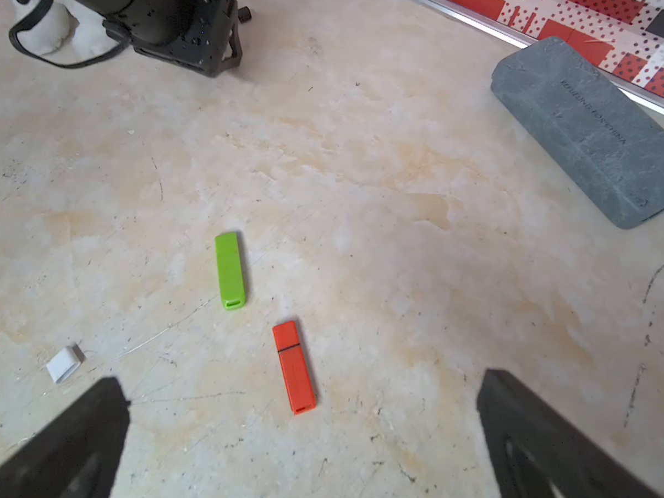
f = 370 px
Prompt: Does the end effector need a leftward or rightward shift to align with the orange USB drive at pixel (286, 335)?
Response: left

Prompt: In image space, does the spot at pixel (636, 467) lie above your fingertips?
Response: No.

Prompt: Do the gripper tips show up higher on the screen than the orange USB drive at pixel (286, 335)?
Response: No.

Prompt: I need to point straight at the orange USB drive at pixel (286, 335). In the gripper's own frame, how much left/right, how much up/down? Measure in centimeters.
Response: Left: 1.1 cm / down: 11.7 cm.

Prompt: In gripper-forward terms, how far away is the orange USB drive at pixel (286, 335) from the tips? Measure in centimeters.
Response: Roughly 13.5 cm.

